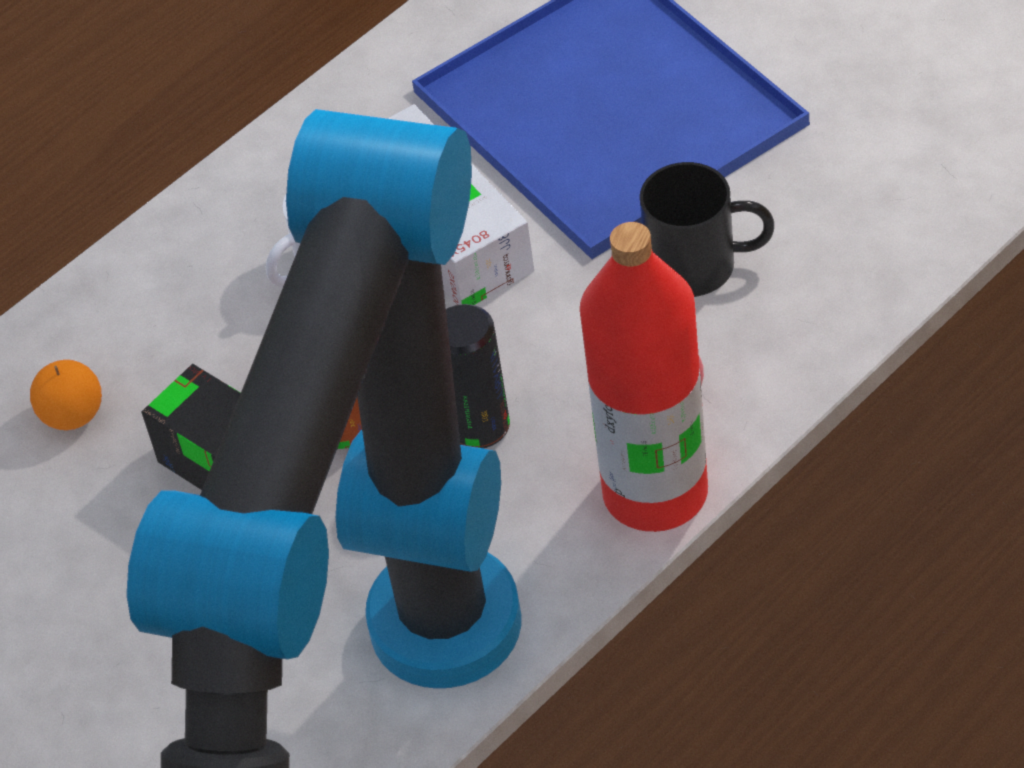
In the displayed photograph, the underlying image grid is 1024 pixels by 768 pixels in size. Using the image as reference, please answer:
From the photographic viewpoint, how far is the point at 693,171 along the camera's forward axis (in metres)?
2.350

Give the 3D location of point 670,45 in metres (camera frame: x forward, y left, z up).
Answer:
(2.562, -0.150, 0.321)

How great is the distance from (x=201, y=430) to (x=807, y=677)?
1.168m

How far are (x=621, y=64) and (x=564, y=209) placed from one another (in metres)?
0.189

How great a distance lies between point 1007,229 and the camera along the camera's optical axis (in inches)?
93.67

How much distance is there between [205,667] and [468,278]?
0.730 meters

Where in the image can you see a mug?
(697,223)

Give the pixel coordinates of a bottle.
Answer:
[645, 386]

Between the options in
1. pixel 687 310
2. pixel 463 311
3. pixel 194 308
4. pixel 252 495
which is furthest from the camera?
pixel 194 308

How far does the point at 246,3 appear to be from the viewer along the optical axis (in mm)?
4023

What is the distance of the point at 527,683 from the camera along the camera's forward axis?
2.131 metres

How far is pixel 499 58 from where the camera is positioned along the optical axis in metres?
2.575

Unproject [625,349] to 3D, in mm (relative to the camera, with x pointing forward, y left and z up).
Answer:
(2033, -85, 26)

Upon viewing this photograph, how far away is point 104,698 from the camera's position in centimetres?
216.3

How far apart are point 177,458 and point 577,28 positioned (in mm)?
618

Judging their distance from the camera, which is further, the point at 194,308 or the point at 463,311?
the point at 194,308

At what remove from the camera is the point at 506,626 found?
6.977 feet

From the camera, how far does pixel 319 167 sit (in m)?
1.794

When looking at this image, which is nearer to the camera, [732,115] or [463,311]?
[463,311]
